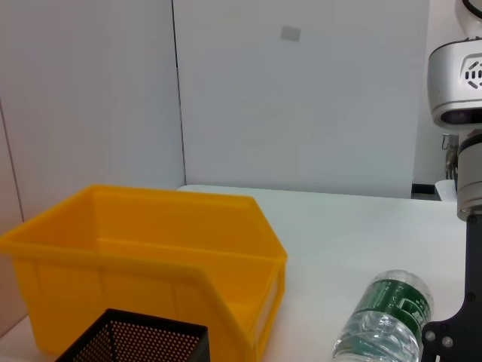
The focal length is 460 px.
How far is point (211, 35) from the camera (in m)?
0.77
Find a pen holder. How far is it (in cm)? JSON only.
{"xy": [136, 343], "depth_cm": 29.9}
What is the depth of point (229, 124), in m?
0.81
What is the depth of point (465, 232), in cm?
62.7
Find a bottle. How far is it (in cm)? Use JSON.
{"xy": [384, 320], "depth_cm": 36.4}
